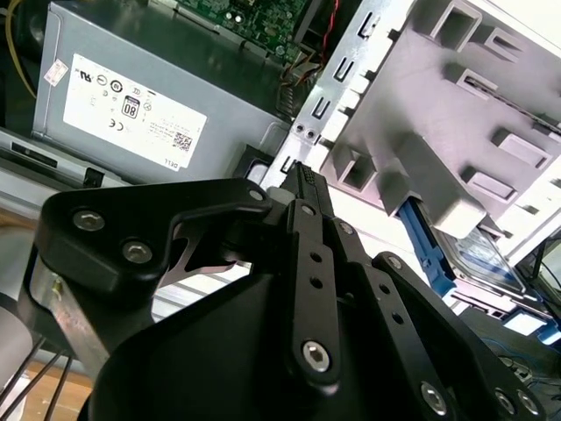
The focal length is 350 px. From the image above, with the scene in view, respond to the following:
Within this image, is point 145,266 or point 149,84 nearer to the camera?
point 145,266

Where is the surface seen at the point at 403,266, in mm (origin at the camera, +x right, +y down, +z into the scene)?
(42, 20, 117)

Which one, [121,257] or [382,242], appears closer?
[121,257]

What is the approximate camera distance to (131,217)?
3.20 inches

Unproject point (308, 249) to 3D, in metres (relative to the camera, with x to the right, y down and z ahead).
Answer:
(0.008, 0.011, 0.094)

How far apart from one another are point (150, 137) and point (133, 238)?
149 millimetres

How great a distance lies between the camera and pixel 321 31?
0.574 ft

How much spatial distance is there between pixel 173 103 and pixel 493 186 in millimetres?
345

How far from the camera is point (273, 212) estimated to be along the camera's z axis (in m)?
0.119

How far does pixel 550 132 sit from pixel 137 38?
36.4 centimetres

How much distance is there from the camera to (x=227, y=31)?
307 millimetres

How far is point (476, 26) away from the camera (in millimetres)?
271

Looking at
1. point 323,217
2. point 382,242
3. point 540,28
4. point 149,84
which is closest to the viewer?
point 323,217

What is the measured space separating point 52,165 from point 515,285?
14.32 inches

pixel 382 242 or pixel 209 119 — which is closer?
pixel 209 119

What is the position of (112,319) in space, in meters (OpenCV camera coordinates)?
(-0.034, 0.022, 0.070)

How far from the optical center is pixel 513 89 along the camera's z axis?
328mm

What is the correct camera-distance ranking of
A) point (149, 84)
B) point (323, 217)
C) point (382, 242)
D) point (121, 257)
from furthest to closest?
point (382, 242)
point (149, 84)
point (323, 217)
point (121, 257)

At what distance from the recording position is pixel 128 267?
69 millimetres

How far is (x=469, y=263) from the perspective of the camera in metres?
0.288

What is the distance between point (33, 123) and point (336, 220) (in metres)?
0.195

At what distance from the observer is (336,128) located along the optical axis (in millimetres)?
363

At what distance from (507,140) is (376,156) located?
0.128 meters
